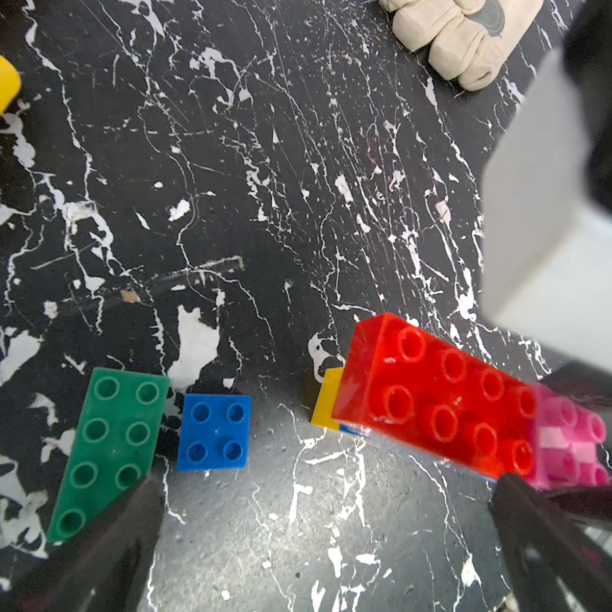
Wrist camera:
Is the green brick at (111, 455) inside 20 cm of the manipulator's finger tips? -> yes
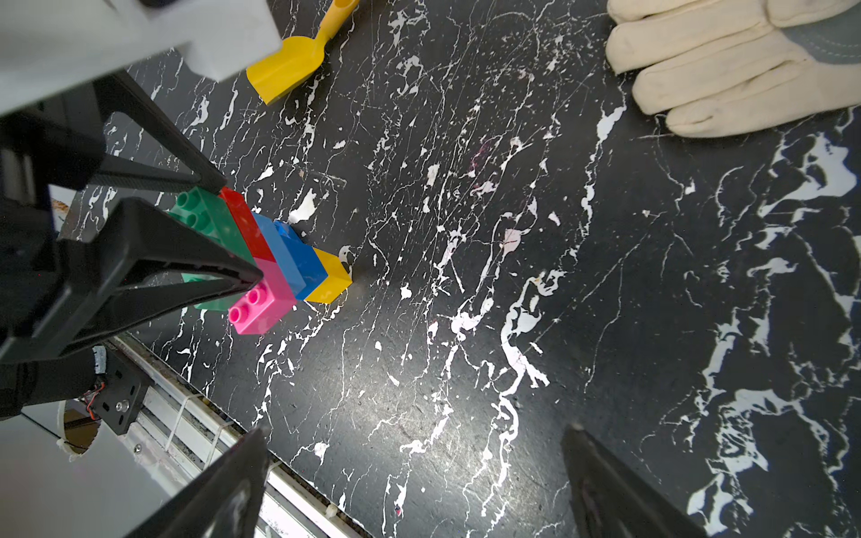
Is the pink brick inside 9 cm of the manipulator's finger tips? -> no
